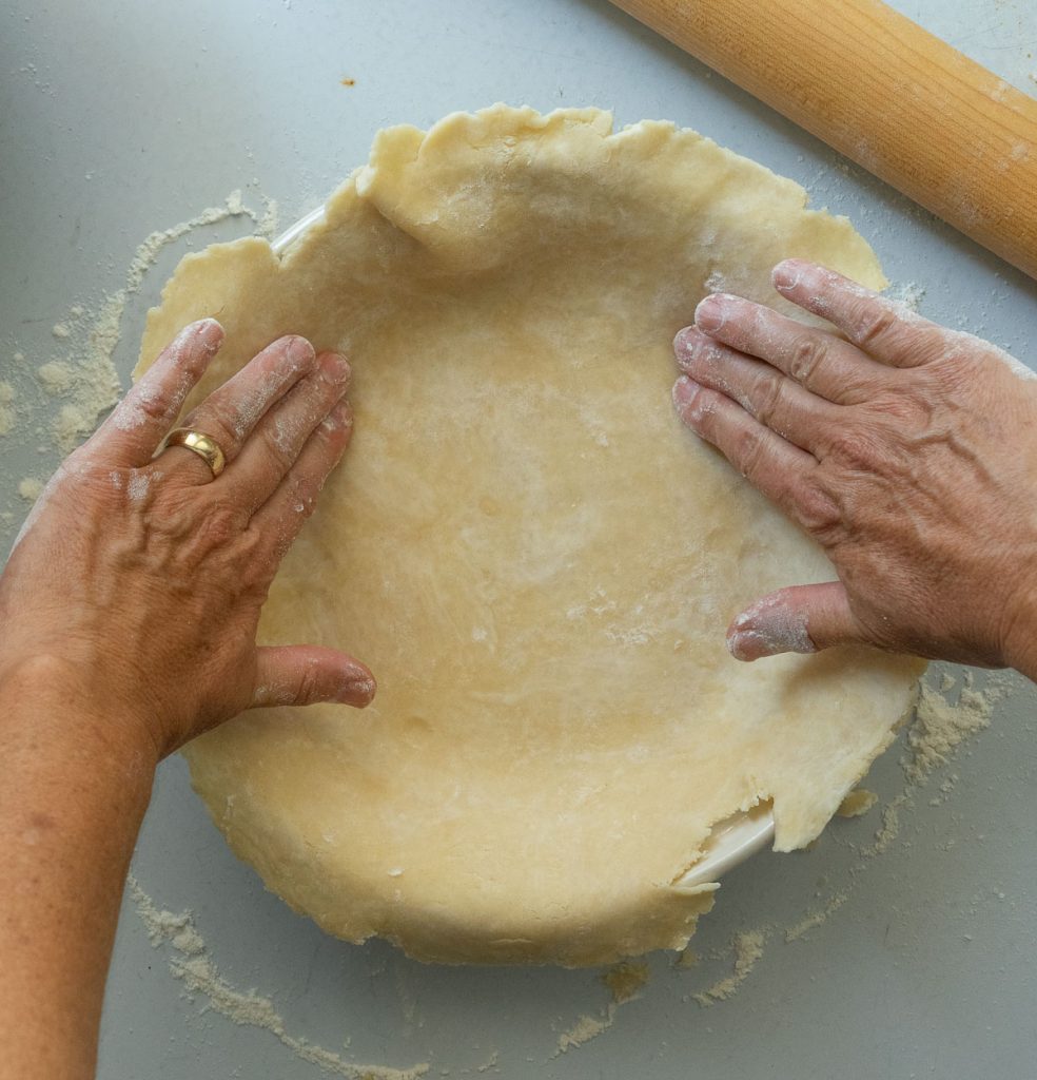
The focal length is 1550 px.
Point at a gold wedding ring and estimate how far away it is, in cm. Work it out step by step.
Pixel: (197, 447)
Opposite edges: (171, 431), (226, 463)
Span in pixels = √((226 − 171)² + (463 − 431)²) = 64 px
Actual span ≈ 2.1 cm
Distance from the camera = focal length × actual span / span in pixels = 1550 × 2.1 / 64 = 50.9 cm
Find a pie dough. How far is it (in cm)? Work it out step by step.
Pixel: (527, 546)
Opposite edges: (527, 113), (527, 961)
Span in pixels = 961 − 113 = 848 px
Actual span ≈ 31.3 cm
Distance from the camera = focal length × actual span / span in pixels = 1550 × 31.3 / 848 = 57.2 cm
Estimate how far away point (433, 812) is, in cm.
57.3
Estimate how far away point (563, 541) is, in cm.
58.4
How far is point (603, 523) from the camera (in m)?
0.583
